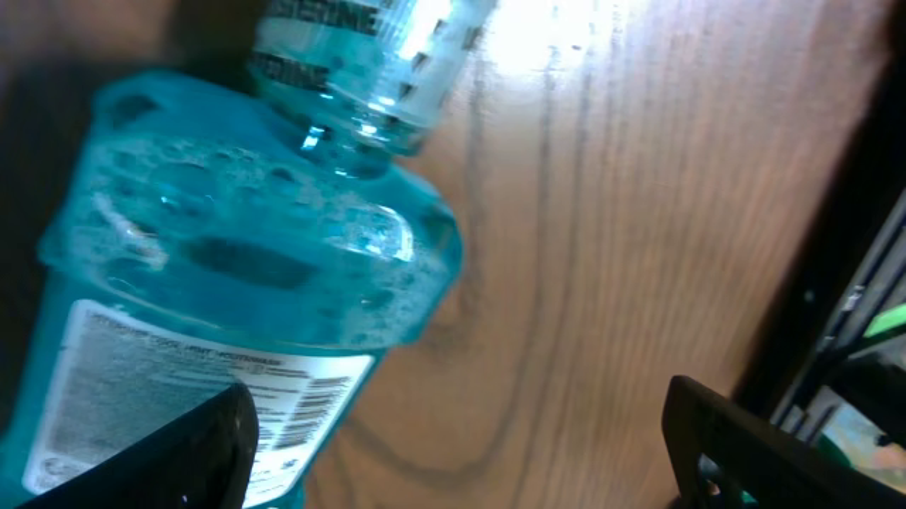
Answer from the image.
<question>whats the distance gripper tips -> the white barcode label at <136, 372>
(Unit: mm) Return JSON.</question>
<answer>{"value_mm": 61}</answer>
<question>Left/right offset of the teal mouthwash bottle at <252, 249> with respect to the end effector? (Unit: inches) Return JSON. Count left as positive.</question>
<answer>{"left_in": 1.3}</answer>
